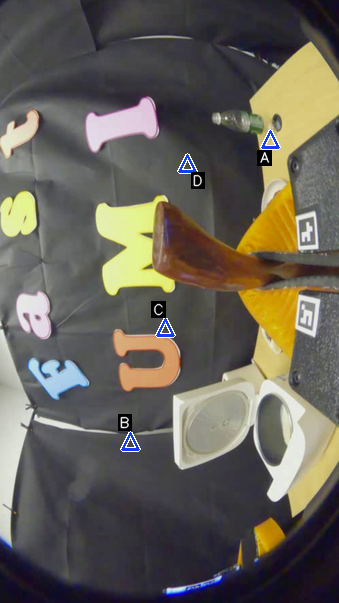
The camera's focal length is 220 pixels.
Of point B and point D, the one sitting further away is point B.
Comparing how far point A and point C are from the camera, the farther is point C.
